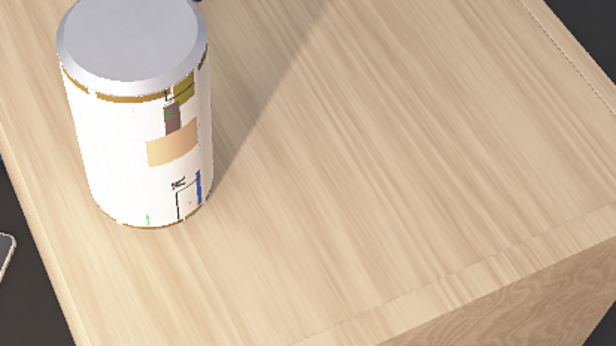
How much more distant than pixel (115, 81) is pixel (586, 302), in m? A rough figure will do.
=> Pixel (586, 302) is 0.20 m farther back.
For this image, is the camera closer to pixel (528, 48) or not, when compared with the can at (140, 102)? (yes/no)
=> no
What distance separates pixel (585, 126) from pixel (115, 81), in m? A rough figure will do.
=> Just about 0.29 m.
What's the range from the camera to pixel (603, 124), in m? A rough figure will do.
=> Depth: 0.56 m.
